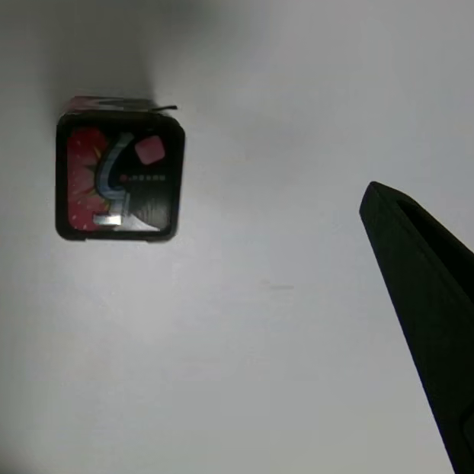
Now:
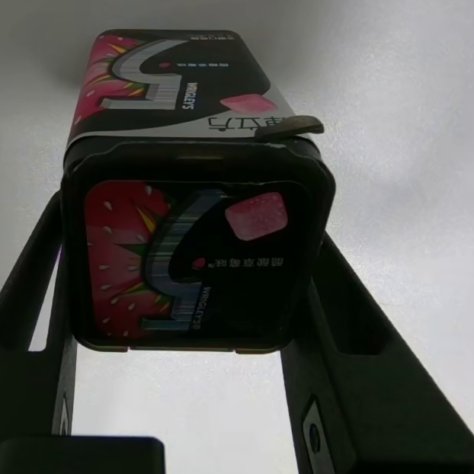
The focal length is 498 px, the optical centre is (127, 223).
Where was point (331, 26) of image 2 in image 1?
[231, 101]
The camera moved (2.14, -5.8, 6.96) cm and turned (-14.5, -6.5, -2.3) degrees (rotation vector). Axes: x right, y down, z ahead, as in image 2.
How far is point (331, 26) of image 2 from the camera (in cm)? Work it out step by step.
In image 1: (231, 101)
Lens distortion: small
With the camera's turn undone = (231, 101) rotated by (14.5, 6.5, 2.3) degrees = (315, -46)
Shift in y = -46 - 26 = -72 px
Pixels from centre = -46 - 223 = -269 px
Depth = (focal length * move down - pixels from centre * move ahead) / shift = (498 * (-5.8) - (-269) * 6.96) / (-72) = (-2888.4 - (-1872.24)) / (-72) = -1016.16 / (-72) = 14.1 cm
